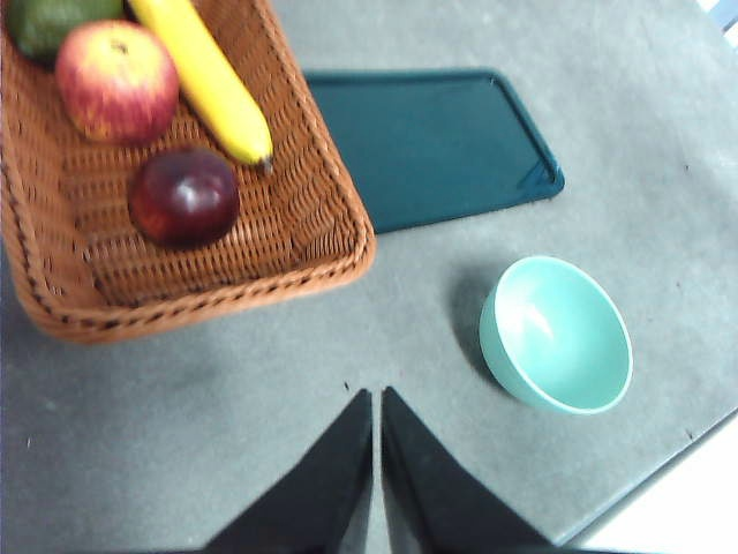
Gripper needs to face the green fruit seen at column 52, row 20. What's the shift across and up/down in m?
left by 0.200 / up by 0.107

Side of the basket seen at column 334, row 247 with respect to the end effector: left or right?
left

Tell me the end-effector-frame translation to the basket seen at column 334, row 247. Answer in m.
left by 0.029 / down by 0.031 / forward by 0.224

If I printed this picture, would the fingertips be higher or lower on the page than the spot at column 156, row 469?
higher

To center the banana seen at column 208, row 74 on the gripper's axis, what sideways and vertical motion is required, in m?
left by 0.116 / up by 0.075

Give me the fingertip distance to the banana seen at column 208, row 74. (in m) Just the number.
0.310

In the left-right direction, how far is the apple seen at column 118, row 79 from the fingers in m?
left by 0.150

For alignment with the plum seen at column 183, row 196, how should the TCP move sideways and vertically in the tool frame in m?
left by 0.109 / up by 0.011

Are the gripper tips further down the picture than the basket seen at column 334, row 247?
yes

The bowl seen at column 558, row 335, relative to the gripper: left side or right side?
right

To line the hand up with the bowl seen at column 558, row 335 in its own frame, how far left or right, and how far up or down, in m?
right by 0.152 / down by 0.130

